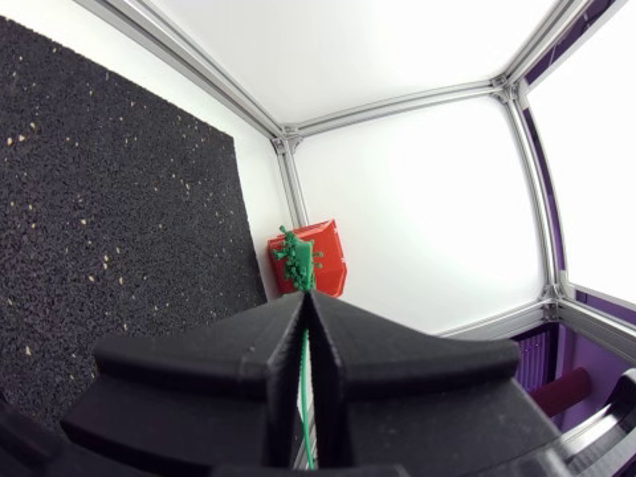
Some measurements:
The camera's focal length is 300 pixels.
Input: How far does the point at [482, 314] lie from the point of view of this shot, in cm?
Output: 82.0 cm
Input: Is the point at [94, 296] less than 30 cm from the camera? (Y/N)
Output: Y
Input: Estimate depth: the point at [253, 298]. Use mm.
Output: 461 mm
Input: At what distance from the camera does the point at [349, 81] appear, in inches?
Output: 25.7 in
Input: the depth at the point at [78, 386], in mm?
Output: 136 mm
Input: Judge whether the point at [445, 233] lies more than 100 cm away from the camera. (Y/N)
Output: N
